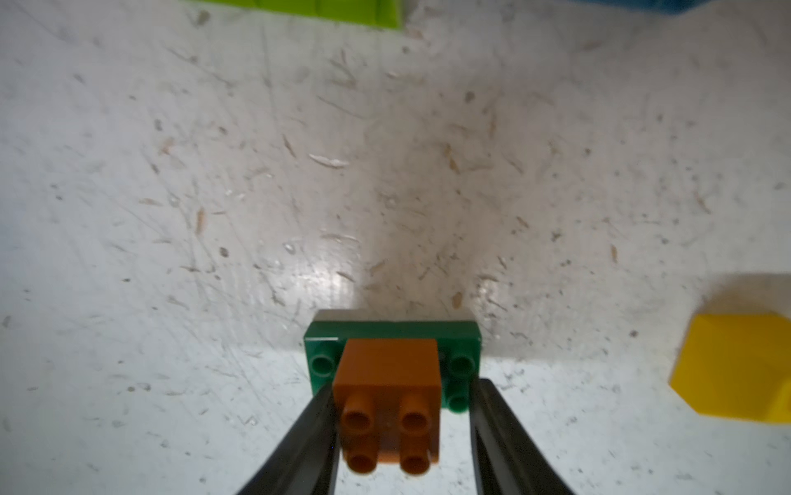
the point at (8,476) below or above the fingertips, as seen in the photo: Below.
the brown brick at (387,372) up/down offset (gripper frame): Up: 0.7 inches.
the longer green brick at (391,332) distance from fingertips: 0.8 inches.
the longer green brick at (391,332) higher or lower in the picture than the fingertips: Higher.
